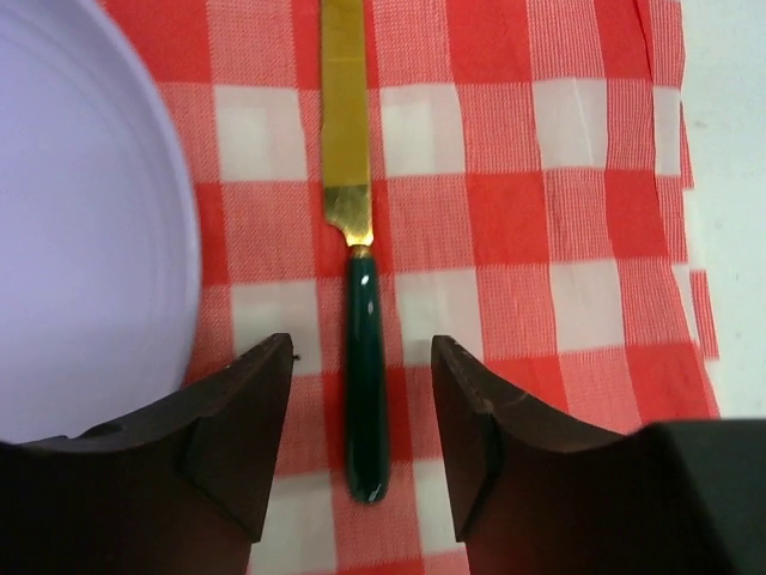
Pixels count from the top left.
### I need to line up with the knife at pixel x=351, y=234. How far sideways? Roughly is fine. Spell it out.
six millimetres to the left

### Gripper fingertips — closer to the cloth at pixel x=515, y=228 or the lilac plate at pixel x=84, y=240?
the cloth

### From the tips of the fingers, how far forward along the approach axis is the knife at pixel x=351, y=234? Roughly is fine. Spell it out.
thirty-two millimetres

